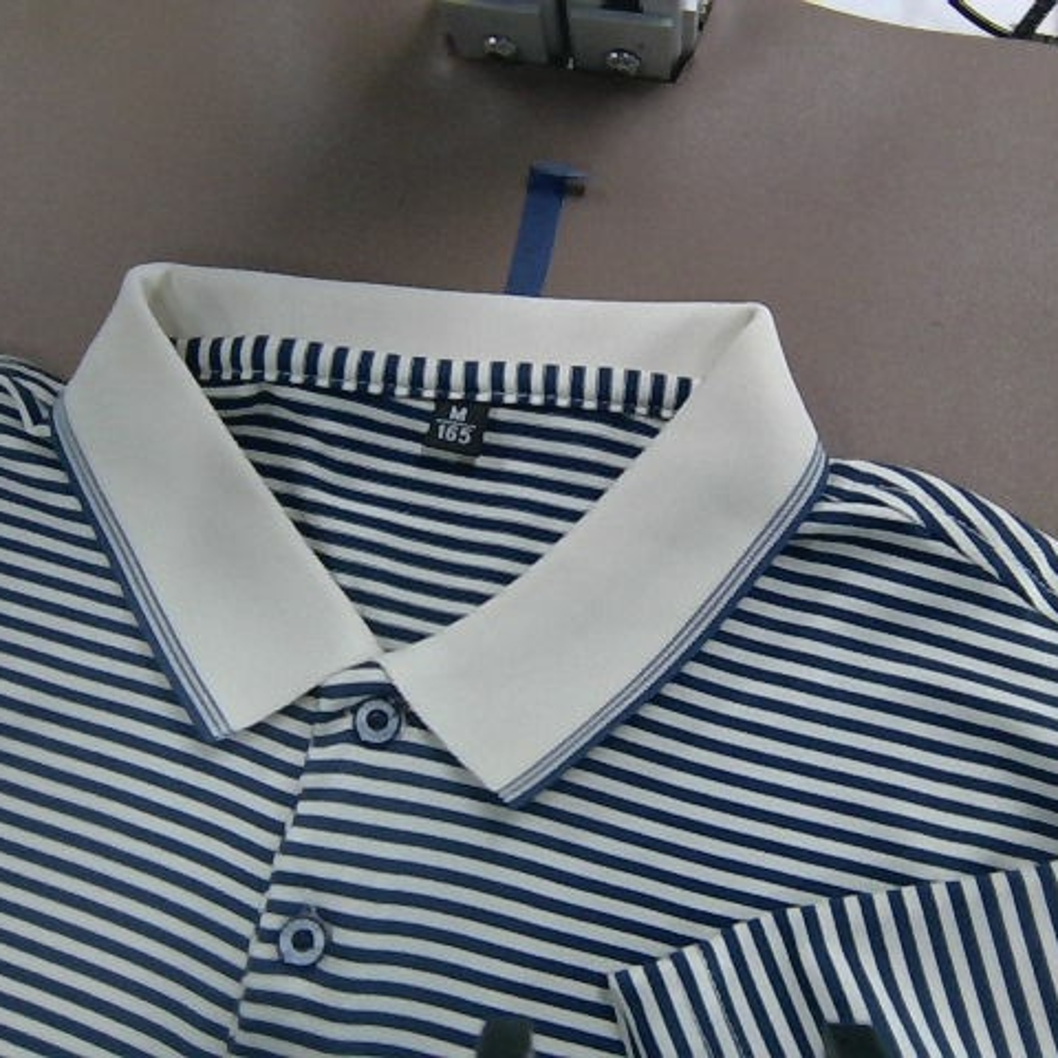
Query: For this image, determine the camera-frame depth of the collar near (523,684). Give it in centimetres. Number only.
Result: 23.7
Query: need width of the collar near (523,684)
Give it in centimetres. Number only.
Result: 10.7
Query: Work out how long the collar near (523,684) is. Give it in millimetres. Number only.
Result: 164
